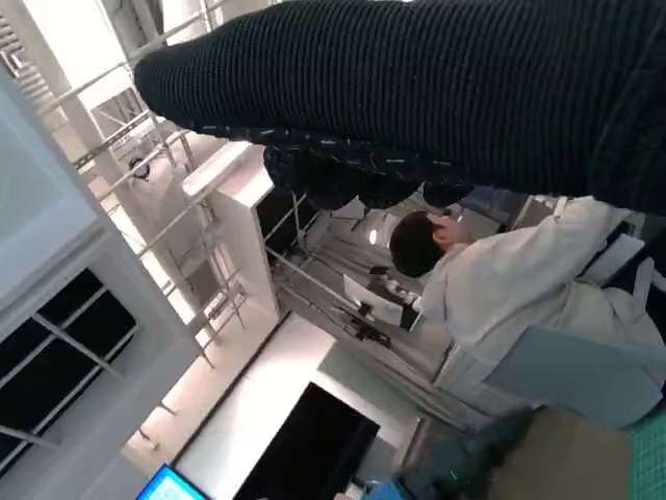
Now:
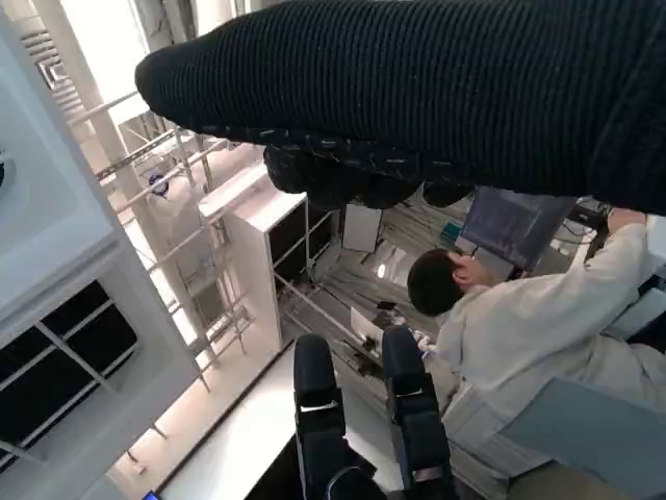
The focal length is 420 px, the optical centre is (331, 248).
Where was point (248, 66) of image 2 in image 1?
on the gripper
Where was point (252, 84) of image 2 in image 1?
on the gripper
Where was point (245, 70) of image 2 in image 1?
on the gripper
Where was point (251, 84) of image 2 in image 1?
on the gripper
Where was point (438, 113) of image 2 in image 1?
on the gripper
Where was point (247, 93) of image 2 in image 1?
on the gripper
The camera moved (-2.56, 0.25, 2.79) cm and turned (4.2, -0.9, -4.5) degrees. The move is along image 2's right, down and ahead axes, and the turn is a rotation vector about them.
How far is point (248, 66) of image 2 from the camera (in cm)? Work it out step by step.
In image 1: it moves with the camera, so can't triangulate
Depth ≈ 7.1 cm
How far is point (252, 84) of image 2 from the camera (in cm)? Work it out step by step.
In image 1: it moves with the camera, so can't triangulate
Depth ≈ 7.2 cm
